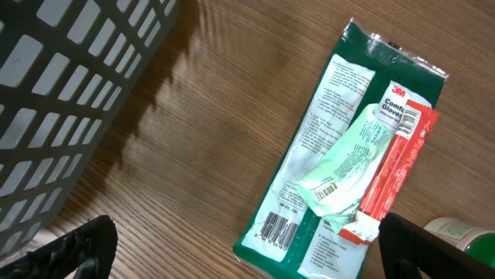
Question: Should the camera swing right or left to bring the grey basket at column 80, row 45 toward the centre of the view?
(A) left
(B) right
Answer: (A) left

Question: Would pulling the bottle at column 473, row 239 to the left bring it closer to the centre of the photo?
(A) yes
(B) no
Answer: (A) yes

Question: If a sideways scanning beam hits the bottle at column 473, row 239 after the green packet at column 289, row 244, is it travelling toward the right or left?
(A) right
(B) left
Answer: (A) right

Question: If you stood beside the camera facing the same way as the lens, which side is the grey basket at column 80, row 45 on, right or left?
(A) right
(B) left
Answer: (B) left

